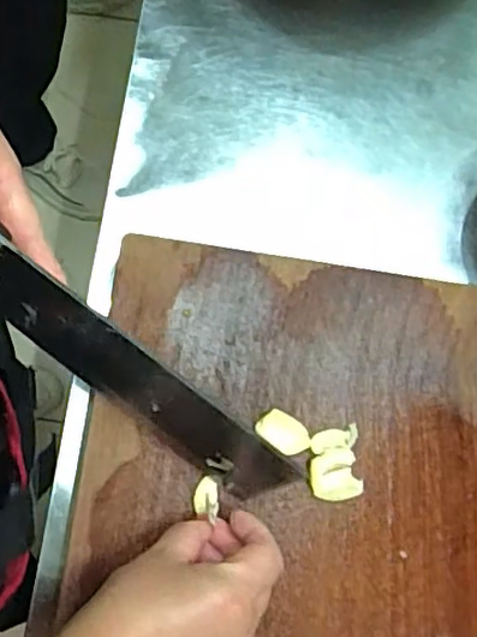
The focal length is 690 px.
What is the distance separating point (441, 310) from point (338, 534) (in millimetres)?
164

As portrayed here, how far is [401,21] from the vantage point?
0.56 m

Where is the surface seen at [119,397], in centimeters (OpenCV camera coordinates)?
(-7.1, 4.6, 40.7)

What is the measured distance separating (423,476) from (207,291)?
0.18m

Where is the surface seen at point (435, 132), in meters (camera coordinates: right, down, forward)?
(0.147, -0.143, 0.549)

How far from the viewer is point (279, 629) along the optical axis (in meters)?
0.46

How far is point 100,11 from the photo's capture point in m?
1.31

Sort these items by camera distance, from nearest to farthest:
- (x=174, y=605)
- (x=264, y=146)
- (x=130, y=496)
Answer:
1. (x=174, y=605)
2. (x=130, y=496)
3. (x=264, y=146)

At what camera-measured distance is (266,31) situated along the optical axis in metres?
0.54

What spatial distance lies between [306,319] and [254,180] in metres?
0.11

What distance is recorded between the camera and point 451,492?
484mm

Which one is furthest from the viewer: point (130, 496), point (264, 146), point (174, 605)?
point (264, 146)

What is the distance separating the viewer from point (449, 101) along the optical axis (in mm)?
556

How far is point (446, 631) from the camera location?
47.2cm

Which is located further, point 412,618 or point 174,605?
point 412,618

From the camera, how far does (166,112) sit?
52.1 cm

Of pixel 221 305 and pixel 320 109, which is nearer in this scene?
pixel 221 305

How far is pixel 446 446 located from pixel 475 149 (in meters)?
0.23

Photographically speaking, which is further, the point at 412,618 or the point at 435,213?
the point at 435,213

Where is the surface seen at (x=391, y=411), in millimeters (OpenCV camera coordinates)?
(98, 60, 483)

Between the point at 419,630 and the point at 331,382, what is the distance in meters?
0.16

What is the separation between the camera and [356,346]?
0.49 meters

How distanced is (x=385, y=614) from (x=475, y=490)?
9.9cm
